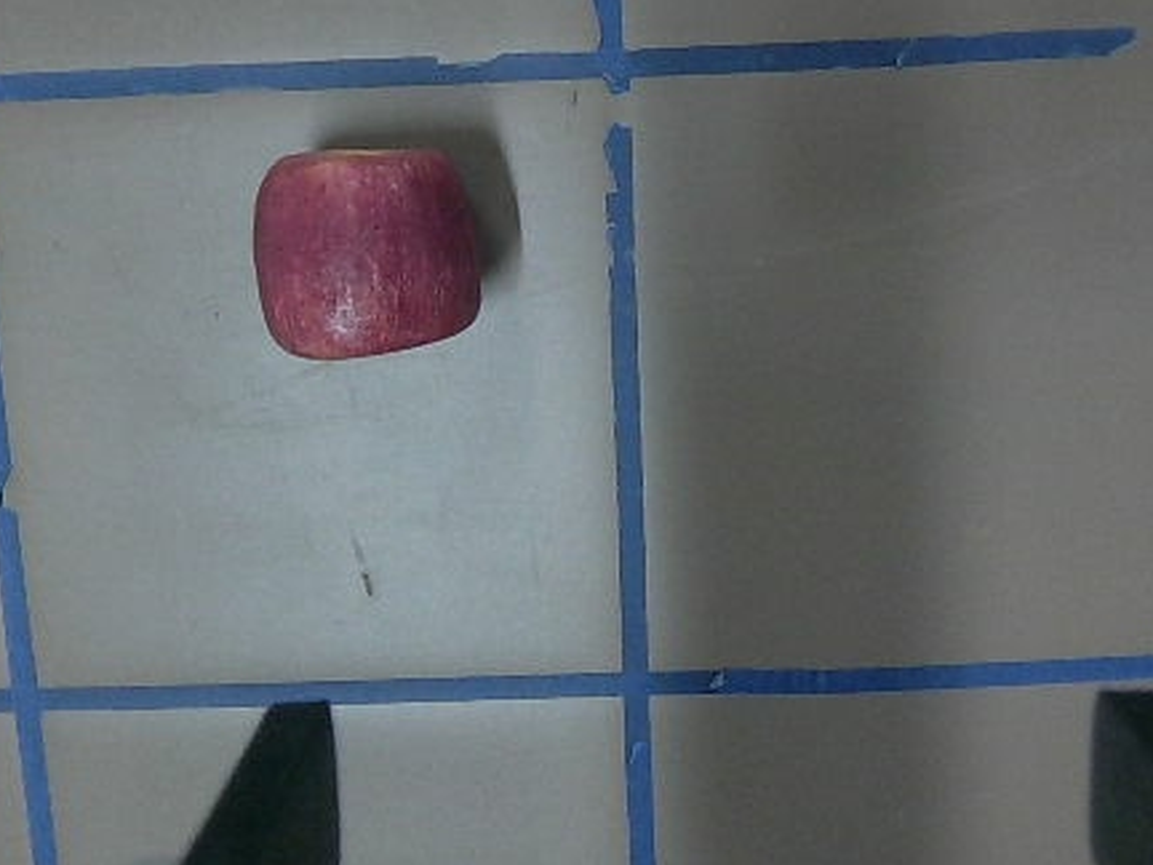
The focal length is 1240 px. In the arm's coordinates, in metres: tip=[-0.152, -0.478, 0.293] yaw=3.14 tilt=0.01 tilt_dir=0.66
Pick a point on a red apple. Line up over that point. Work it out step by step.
Red apple: at (364, 233)
Where the gripper would land: (658, 334)
Error right in the image ≈ -0.091 m
Error up in the image ≈ 0.046 m
Image right, in the arm's axes = (cos(yaw), sin(yaw)) = (cos(3.14), sin(3.14)) = (-1.000, 0.002)
Image up, in the arm's axes = (-sin(yaw), cos(yaw)) = (-0.002, -1.000)
Move = error right · image right + error up · image up = -0.091 · (-1.000, 0.002) + 0.046 · (-0.002, -1.000) = (0.091, -0.046) m
Goal = tip + move = (-0.152, -0.478) + (0.091, -0.046) = (-0.061, -0.524) m
Length of the move = √(0.091² + (-0.046)²) = 0.102 m
Lined up before the move (within 0.02 m)? 0.102 ≥ 0.02, so no
